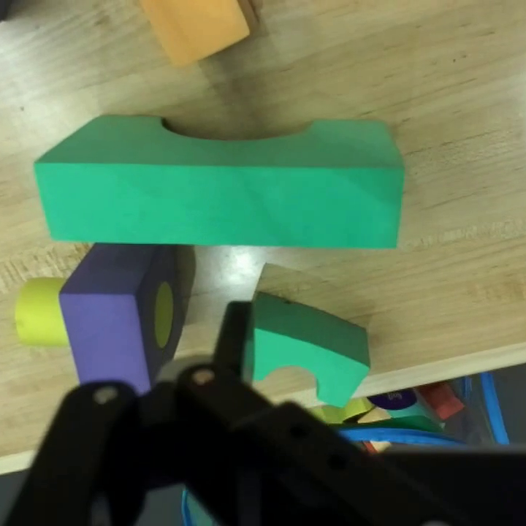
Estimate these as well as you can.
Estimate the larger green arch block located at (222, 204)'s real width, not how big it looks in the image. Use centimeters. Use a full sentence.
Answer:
The real-world width of the larger green arch block located at (222, 204) is close to 4.8cm.
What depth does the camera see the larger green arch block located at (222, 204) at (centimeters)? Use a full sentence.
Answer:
From where the picture was taken, the larger green arch block located at (222, 204) is about 22.6cm away.
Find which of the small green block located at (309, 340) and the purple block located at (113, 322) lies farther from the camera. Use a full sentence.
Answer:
Given the small green block located at (309, 340) and the purple block located at (113, 322), the farther one from the lens is the small green block.
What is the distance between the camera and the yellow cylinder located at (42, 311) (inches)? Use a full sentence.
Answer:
The range from the camera to the yellow cylinder located at (42, 311) is 11.2in.
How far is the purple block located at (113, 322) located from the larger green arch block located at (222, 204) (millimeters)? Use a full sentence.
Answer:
The vector from the purple block located at (113, 322) to the larger green arch block located at (222, 204) has a length of 84mm.
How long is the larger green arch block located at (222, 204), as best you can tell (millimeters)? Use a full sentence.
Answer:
Physically, the larger green arch block located at (222, 204) is about 152mm in length.
